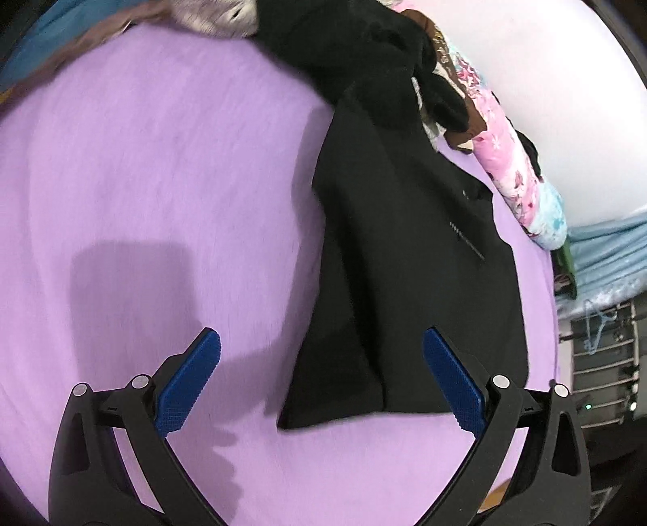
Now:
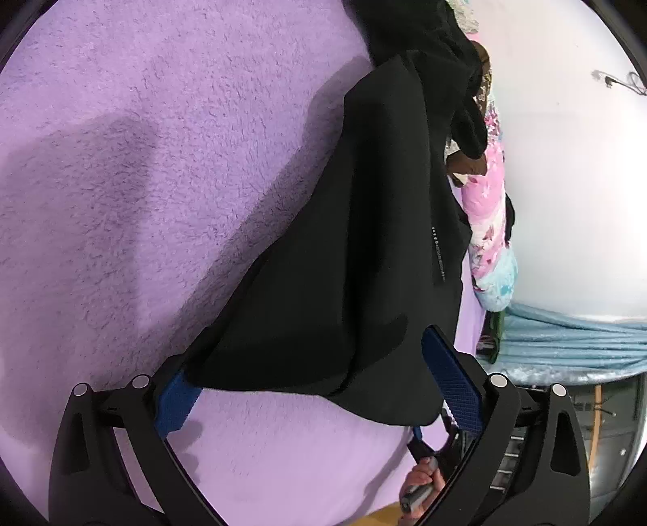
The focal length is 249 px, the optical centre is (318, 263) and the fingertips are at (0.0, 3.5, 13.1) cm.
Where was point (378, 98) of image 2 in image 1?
[334, 180]
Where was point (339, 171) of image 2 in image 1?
[330, 257]
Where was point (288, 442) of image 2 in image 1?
[376, 453]
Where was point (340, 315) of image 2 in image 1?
[361, 358]
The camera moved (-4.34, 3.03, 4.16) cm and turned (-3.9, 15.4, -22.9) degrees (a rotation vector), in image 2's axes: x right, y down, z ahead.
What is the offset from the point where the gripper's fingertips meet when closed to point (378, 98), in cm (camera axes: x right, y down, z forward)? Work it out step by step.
In image 1: (334, 180)
Lens distortion: too large to triangulate
Depth ≈ 12.9 cm
Right of the camera ≈ 3.8 cm
Down from the camera ≈ -10.4 cm
Offset = (right, down, depth) - fingertips = (3.8, -10.4, 12.9) - (0.0, 3.5, 13.1) = (3.8, -13.9, -0.2) cm
Between the fingers? no
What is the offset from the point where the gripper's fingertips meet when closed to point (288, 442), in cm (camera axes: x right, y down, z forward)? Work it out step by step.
In image 1: (376, 453)
Lens distortion: significant, but it mostly cancels in the depth
Without the rotation = (376, 453) rotated by (3.9, -15.4, 22.9) degrees = (237, 424)
Parallax in x = 237 - 288 = -51 px
Pixels from centre = 237 - 318 = -81 px
Depth = (focal length × move right - pixels from centre × move ahead) / parallax = (249 × (-4.34) - (-81) × 4.16) / (-51) = (-1080.66 - (-336.96)) / (-51) = -743.7 / (-51) = 14.6 cm
Right of the camera ≈ -2.2 cm
Down from the camera ≈ 13.1 cm
Offset = (right, down, depth) - fingertips = (-2.2, 13.1, 14.6) - (0.0, 3.5, 13.1) = (-2.2, 9.6, 1.5) cm
Between the fingers? no
